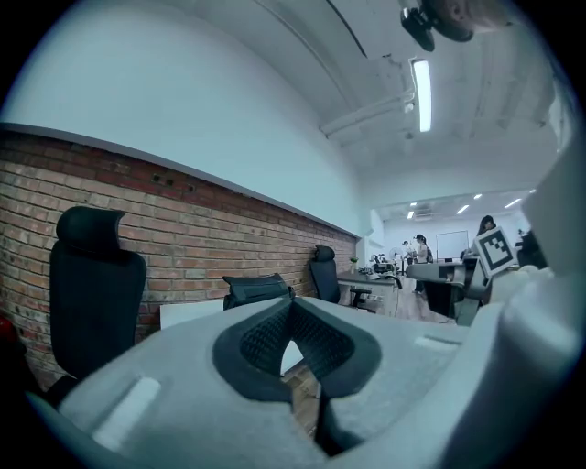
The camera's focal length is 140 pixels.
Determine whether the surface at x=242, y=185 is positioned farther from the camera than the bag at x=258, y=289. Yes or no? yes
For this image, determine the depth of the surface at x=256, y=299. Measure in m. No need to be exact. Somewhere near 0.5 meters.
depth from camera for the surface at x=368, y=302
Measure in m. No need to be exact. That's 2.6 meters.
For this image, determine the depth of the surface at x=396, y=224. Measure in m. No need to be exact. Roughly 5.1 meters.
